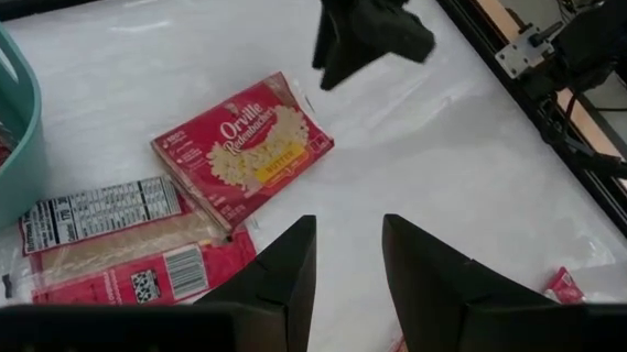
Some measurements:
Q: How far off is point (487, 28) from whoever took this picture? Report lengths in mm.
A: Point (487, 28) sits about 601 millimeters away.
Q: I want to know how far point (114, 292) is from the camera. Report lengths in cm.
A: I'd estimate 25.7 centimeters.
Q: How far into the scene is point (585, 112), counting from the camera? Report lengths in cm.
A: I'd estimate 63.4 centimeters.
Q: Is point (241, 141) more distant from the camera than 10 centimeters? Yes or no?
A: yes
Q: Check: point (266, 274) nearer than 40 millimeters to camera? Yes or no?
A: no
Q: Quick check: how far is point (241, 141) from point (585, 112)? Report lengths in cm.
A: Close to 64.0 centimeters.
